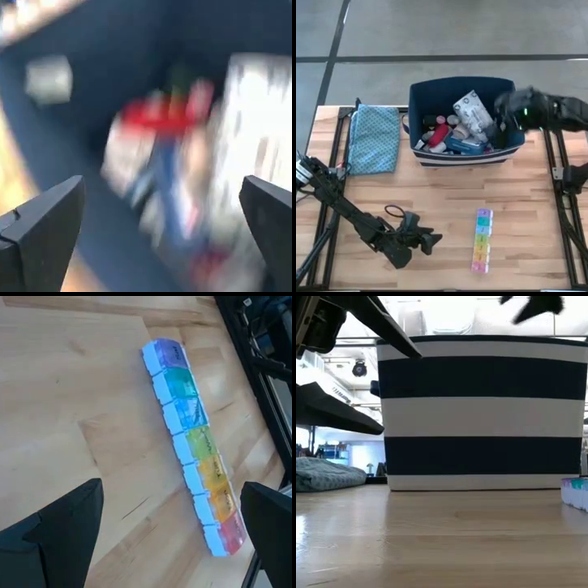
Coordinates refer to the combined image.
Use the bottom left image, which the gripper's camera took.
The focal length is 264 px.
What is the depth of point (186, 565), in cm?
23.4
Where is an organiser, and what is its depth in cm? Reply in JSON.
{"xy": [196, 442], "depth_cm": 26.0}
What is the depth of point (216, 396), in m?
0.382
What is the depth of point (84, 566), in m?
0.085
